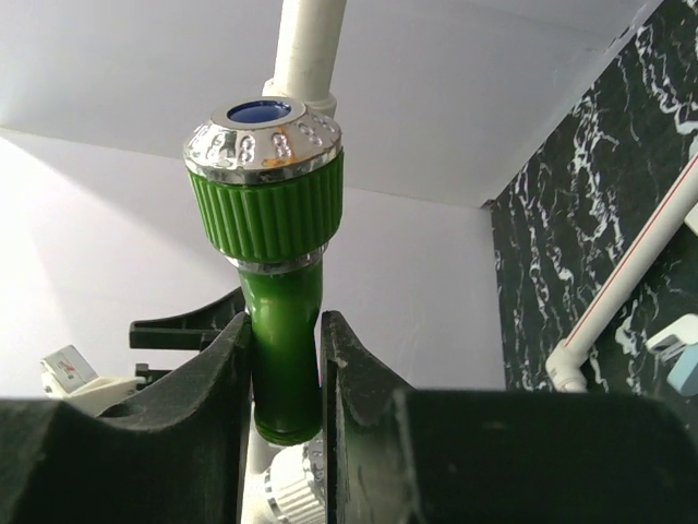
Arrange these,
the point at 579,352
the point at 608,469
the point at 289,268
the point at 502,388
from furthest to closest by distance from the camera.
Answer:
the point at 502,388 → the point at 579,352 → the point at 289,268 → the point at 608,469

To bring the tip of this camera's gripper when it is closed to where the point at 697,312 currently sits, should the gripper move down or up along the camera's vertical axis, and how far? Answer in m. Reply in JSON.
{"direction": "down", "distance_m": 0.026}

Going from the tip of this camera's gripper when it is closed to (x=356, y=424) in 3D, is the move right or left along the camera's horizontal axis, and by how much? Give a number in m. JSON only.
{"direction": "right", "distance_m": 0.020}

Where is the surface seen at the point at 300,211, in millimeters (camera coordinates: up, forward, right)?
(11, 107, -11)

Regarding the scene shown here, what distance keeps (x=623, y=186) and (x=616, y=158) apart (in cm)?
4.0

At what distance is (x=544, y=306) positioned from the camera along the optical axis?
2.222 ft

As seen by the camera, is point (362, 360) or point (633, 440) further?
point (362, 360)

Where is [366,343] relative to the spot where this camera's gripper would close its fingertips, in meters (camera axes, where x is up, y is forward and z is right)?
(-0.116, 0.640, 0.047)

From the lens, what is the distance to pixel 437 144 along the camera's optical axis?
801 mm

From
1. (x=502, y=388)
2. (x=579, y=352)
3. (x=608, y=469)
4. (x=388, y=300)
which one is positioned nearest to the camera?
(x=608, y=469)

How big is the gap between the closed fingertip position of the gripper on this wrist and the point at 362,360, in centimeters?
5.3

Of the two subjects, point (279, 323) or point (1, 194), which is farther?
point (1, 194)

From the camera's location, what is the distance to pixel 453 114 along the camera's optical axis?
74.1 cm

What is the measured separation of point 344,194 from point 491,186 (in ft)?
0.889

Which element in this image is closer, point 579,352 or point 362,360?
point 362,360

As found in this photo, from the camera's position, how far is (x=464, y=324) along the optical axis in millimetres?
843

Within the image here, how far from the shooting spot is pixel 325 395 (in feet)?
0.386

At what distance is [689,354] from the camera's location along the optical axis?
0.413 metres

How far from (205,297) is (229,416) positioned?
0.704 m

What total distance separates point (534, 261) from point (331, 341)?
0.669 metres

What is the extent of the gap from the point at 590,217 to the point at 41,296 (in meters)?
0.801

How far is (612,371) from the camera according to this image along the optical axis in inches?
20.82

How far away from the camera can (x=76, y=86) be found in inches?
29.08

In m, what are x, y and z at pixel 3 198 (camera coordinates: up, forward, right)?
(0.111, 0.771, -0.599)

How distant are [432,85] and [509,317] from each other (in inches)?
14.70

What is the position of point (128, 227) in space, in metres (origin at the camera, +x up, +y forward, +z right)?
(0.060, 0.795, -0.385)

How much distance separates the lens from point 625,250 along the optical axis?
54.0 cm
